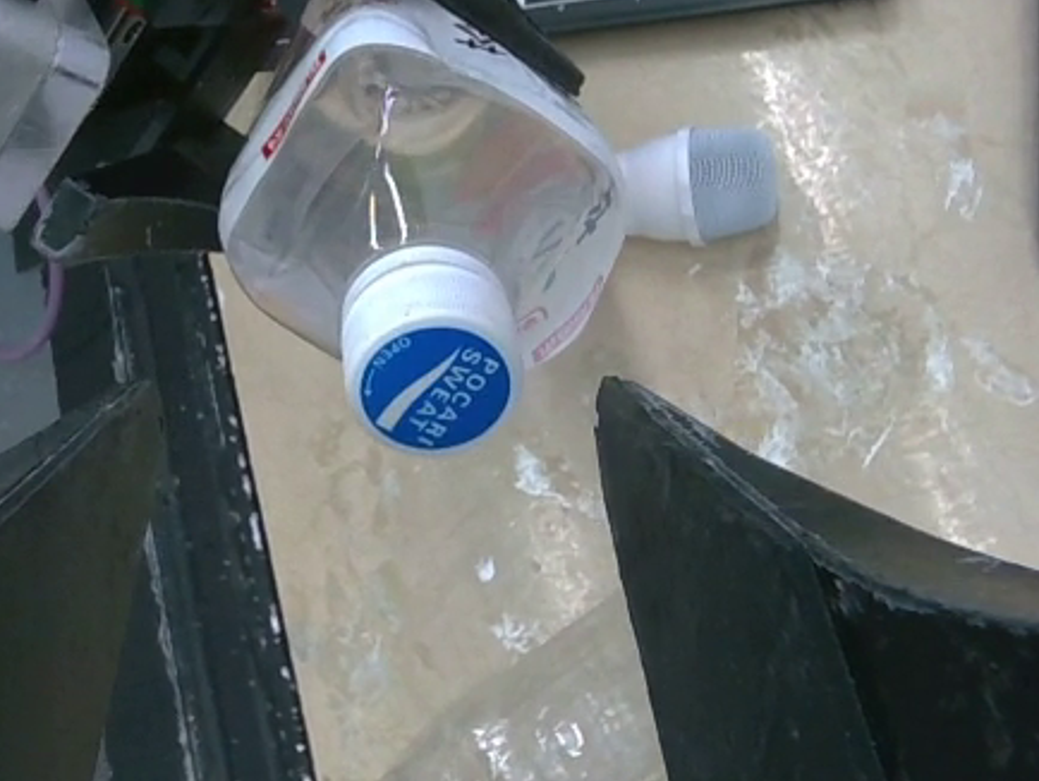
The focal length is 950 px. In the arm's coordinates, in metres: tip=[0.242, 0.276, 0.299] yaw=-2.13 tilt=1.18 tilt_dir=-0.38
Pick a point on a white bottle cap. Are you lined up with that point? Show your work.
White bottle cap: pixel (429, 331)
Spot straight below the gripper: (385, 404)
Error right in the image ≈ 0.008 m
Error up in the image ≈ 0.011 m
Image right, in the arm's axes = (cos(yaw), sin(yaw)) = (cos(-2.13), sin(-2.13)) = (-0.531, -0.848)
Image up, in the arm's axes = (-sin(yaw), cos(yaw)) = (0.848, -0.531)
Move = error right × image right + error up × image up = 0.008 × (-0.531, -0.848) + 0.011 × (0.848, -0.531) = (0.005, -0.013) m
Goal = tip + move = (0.242, 0.276) + (0.005, -0.013) = (0.247, 0.263) m
Distance to move = √(0.005² + (-0.013)²) = 0.014 m
Lined up (within 0.02 m)? 0.014 < 0.02, so yes
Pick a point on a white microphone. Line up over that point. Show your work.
White microphone: pixel (702, 188)
Spot straight below the gripper: (385, 404)
Error right in the image ≈ 0.034 m
Error up in the image ≈ 0.113 m
Image right, in the arm's axes = (cos(yaw), sin(yaw)) = (cos(-2.13), sin(-2.13)) = (-0.531, -0.848)
Image up, in the arm's axes = (-sin(yaw), cos(yaw)) = (0.848, -0.531)
Move = error right × image right + error up × image up = 0.034 × (-0.531, -0.848) + 0.113 × (0.848, -0.531) = (0.078, -0.089) m
Goal = tip + move = (0.242, 0.276) + (0.078, -0.089) = (0.320, 0.187) m
Distance to move = √(0.078² + (-0.089)²) = 0.118 m
Lined up to begin with (within 0.02 m)? 0.118 ≥ 0.02, so no
